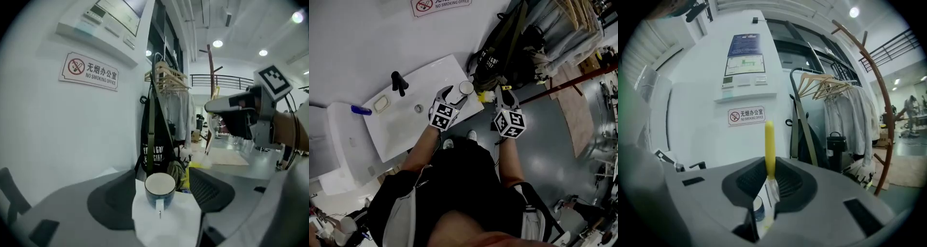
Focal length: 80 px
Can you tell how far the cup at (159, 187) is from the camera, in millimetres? Depth: 155 mm.
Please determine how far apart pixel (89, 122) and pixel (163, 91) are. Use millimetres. Just about 961 mm.
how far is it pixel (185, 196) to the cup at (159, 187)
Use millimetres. Close to 127 mm.
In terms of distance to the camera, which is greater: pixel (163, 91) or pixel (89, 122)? That would be pixel (163, 91).
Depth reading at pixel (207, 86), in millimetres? About 4094 mm.
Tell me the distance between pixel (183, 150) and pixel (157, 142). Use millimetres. Best guess: 926 mm.
